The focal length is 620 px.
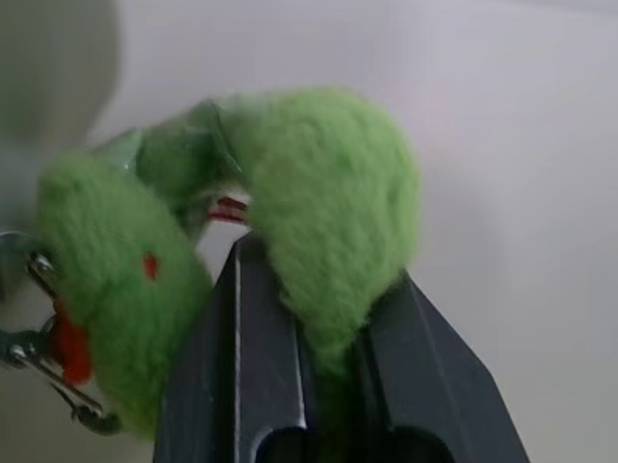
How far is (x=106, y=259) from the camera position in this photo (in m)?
0.080

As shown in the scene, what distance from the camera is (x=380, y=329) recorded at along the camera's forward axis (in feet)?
0.222

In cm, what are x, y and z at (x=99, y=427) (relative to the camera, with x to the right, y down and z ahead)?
(-3.2, 3.0, 9.2)

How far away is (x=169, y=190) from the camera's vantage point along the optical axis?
0.097 meters

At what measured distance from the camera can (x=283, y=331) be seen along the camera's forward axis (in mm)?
66

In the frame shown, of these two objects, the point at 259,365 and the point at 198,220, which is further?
the point at 198,220

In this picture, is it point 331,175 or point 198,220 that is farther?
point 198,220

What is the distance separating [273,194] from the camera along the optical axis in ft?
0.247

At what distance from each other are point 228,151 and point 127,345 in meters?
0.033

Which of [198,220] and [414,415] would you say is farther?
[198,220]

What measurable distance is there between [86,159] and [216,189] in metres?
0.022

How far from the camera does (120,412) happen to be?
7.9cm

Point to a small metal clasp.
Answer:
(8, 318)

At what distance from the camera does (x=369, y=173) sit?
0.073m

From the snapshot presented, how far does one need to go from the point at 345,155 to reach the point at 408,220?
0.035 feet

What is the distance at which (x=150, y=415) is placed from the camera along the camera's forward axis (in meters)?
0.076

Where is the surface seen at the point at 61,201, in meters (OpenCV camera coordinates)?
(-0.034, -0.004, 0.081)

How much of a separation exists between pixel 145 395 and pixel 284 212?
2.9cm
